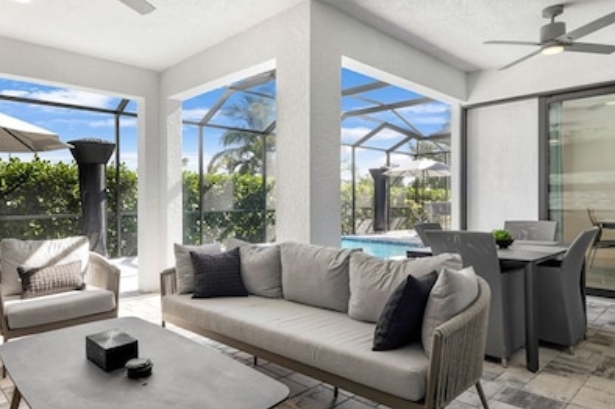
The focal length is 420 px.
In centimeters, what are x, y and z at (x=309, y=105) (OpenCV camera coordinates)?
(1, -91, 385)

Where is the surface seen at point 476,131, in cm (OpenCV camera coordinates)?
(251, -110, 652)

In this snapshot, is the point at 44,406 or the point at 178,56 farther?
the point at 178,56

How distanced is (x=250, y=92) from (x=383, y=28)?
3.13 metres

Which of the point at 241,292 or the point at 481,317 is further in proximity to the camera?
the point at 241,292

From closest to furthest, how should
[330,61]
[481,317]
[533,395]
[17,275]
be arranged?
[481,317], [533,395], [17,275], [330,61]

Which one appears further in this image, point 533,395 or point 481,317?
point 533,395

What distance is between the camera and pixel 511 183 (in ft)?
20.4

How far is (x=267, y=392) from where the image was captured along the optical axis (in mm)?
1772

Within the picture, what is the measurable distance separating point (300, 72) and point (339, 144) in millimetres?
794

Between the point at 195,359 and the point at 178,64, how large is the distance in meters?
4.37

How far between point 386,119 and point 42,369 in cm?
799

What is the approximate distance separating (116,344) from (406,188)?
9.69 metres

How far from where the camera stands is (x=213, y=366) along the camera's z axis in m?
2.00

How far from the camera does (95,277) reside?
378cm

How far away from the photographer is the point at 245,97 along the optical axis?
7.33 metres

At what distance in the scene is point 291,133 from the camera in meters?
4.03

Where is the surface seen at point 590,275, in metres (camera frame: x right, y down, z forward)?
(3.54, 0.89, 5.61)

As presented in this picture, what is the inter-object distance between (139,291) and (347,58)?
402 centimetres

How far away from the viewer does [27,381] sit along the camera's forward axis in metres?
1.80

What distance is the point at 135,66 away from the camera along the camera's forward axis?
5.44 meters

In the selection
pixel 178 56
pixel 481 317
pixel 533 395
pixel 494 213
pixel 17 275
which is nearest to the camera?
pixel 481 317

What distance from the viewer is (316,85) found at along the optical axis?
3884mm
